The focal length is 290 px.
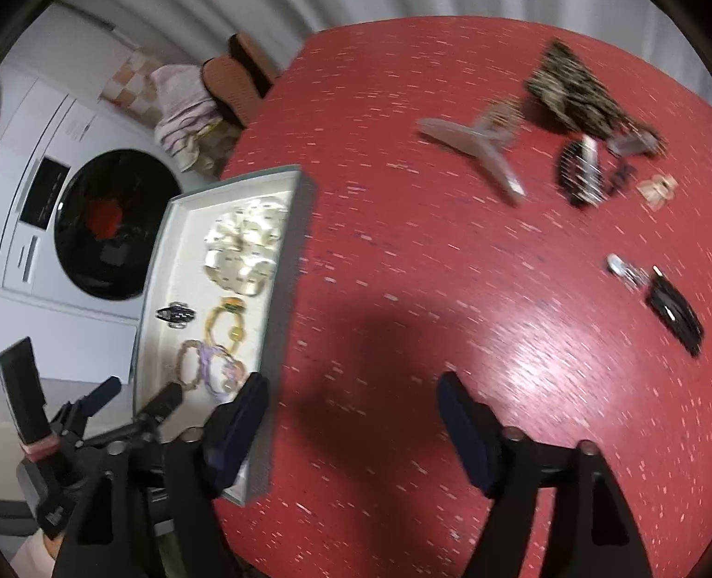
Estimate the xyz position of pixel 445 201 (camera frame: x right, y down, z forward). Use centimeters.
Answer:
(6.7, -6.5, 19.9)

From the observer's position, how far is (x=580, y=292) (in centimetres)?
14.7

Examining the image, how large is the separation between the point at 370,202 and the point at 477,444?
193 mm

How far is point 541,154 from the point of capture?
0.175 m

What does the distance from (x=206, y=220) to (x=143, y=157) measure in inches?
27.19

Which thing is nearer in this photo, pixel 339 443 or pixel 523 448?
pixel 523 448

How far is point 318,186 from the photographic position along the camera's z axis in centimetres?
24.9

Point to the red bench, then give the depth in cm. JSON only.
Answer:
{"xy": [406, 247], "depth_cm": 20.3}

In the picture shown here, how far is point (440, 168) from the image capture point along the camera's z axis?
0.676 feet

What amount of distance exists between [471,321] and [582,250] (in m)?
0.098

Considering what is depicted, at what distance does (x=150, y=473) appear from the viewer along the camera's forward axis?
0.060 metres

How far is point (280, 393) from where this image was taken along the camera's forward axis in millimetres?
215

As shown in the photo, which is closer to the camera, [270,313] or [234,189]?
[270,313]

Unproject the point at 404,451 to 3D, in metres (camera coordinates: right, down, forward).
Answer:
(0.033, 0.109, 0.169)

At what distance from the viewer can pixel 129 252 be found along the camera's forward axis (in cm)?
69.8

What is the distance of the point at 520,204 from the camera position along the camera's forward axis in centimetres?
17.6

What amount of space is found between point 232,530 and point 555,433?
317 mm
